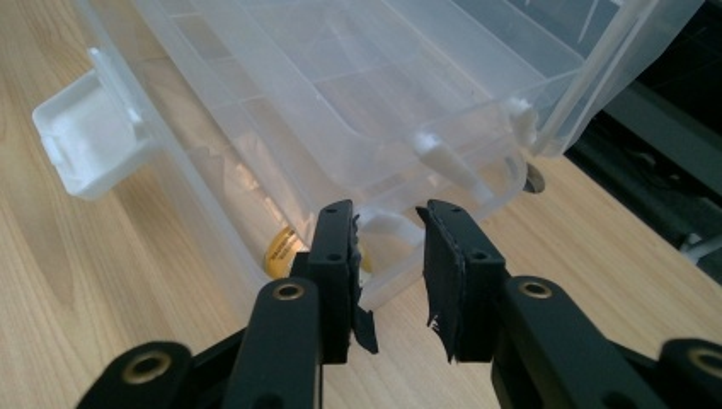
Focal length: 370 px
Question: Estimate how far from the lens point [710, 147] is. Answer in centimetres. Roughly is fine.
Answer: 125 centimetres

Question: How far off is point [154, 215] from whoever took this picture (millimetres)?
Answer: 255 millimetres

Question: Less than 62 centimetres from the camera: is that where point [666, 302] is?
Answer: yep

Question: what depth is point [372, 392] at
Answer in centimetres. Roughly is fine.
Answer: 23 centimetres

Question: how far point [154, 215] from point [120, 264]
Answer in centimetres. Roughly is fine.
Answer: 4 centimetres

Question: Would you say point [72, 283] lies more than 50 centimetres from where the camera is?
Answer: nope

